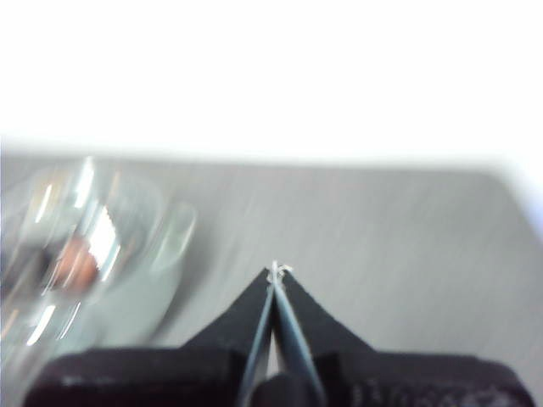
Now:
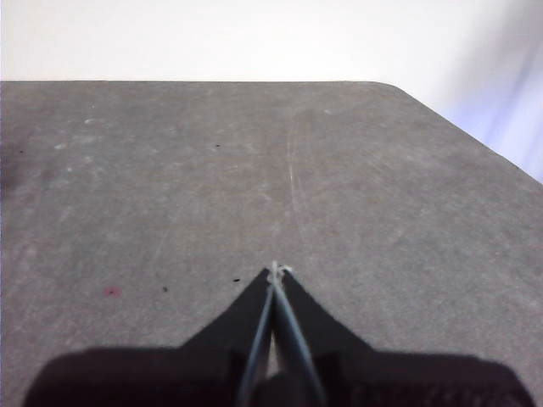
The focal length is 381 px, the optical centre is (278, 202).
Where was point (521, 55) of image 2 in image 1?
out of view
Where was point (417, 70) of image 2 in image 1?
out of view
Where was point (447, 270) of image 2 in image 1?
hidden
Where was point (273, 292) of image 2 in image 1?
on the gripper
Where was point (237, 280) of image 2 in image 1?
hidden
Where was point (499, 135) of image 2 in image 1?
out of view
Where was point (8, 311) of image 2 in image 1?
hidden
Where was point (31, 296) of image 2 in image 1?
hidden
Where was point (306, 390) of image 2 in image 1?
on the gripper
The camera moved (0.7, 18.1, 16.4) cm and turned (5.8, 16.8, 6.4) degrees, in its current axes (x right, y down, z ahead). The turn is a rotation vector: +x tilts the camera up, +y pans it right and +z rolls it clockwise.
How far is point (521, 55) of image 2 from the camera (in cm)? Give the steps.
In image 1: out of view, so can't triangulate
Depth by eye ~ 81.2 cm
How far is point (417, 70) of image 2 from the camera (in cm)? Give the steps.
In image 1: out of view, so can't triangulate
Depth by eye ~ 77.8 cm
